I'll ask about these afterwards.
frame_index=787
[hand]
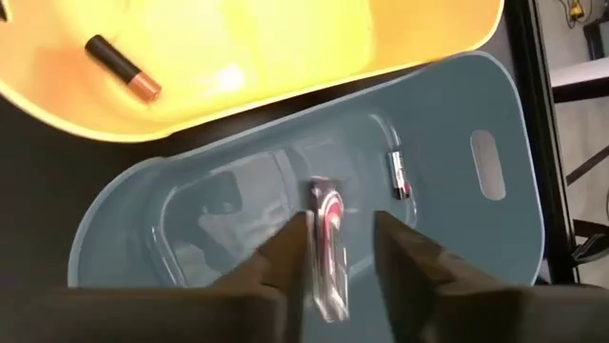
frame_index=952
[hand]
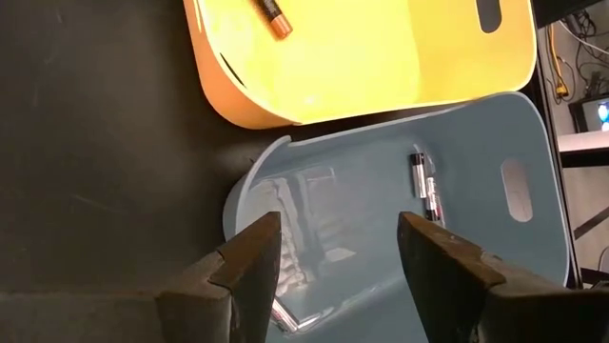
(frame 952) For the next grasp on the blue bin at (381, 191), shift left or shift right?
Right.
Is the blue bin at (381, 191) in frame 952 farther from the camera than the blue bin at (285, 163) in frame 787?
Yes.
